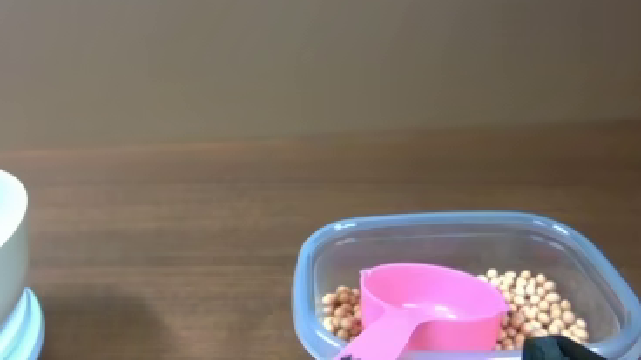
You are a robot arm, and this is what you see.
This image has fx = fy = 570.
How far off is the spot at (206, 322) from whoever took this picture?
Around 37.2 centimeters.
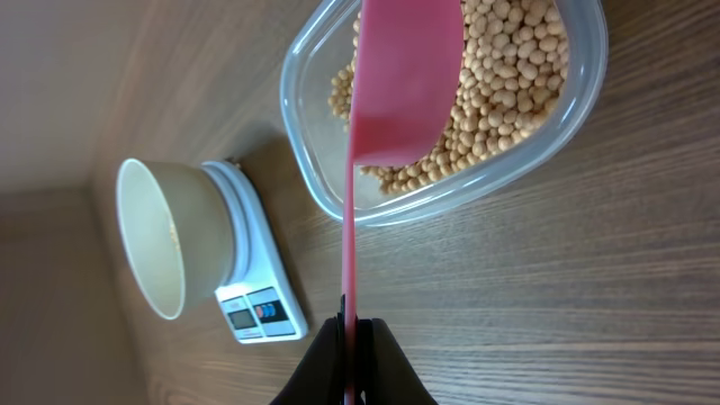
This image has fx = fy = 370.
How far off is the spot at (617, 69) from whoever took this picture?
Around 16.8 centimeters.
